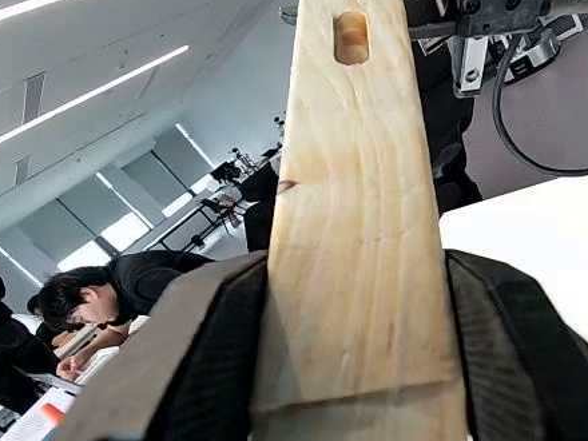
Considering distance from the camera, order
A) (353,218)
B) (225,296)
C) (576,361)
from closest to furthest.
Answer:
(576,361) → (225,296) → (353,218)

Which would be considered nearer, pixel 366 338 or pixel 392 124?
pixel 366 338

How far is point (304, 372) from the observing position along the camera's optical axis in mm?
75

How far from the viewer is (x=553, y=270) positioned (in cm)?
43.6

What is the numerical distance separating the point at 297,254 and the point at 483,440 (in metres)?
0.050

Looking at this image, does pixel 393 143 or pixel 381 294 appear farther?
pixel 393 143

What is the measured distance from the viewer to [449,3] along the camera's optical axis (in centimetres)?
18.1

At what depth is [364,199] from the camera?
0.310ft

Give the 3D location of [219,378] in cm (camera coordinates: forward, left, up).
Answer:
(6.7, 1.2, -2.6)

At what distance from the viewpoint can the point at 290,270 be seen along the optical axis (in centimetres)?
8.7

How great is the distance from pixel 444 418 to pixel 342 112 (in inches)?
3.14

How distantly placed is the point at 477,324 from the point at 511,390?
14mm

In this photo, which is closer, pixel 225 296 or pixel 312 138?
pixel 225 296

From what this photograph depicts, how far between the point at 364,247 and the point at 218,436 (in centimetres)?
4.5

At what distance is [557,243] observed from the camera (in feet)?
1.528

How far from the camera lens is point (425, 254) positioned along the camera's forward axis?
3.29 inches

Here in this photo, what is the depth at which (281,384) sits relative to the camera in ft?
0.246

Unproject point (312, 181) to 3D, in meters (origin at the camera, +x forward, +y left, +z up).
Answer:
(0.100, -0.005, 0.010)

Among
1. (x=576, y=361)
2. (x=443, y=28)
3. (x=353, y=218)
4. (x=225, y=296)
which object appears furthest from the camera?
(x=443, y=28)

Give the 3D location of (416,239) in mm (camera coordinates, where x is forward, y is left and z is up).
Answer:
(86, -27, -4)

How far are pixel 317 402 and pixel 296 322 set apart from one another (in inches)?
0.61

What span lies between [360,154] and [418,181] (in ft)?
0.056

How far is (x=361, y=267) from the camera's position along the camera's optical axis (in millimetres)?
84
